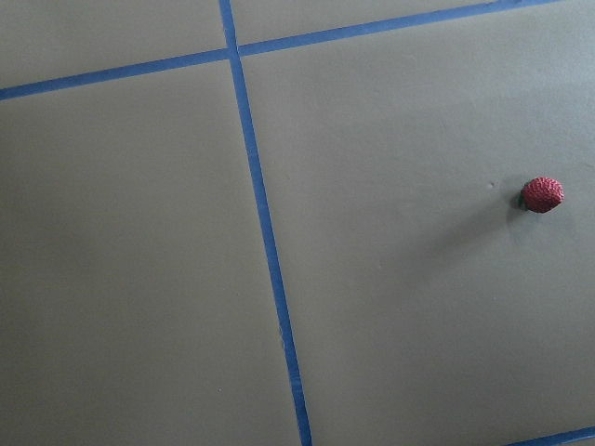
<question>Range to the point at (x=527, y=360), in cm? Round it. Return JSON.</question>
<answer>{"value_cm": 39}</answer>
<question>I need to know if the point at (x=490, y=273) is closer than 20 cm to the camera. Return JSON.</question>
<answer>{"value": false}</answer>
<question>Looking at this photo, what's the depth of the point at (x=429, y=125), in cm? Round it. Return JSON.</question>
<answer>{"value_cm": 39}</answer>
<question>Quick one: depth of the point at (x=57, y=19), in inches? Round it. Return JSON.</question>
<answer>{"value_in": 15}</answer>
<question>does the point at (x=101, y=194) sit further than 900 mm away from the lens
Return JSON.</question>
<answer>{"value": false}</answer>
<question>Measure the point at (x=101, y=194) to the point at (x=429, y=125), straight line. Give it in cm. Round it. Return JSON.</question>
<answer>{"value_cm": 30}</answer>
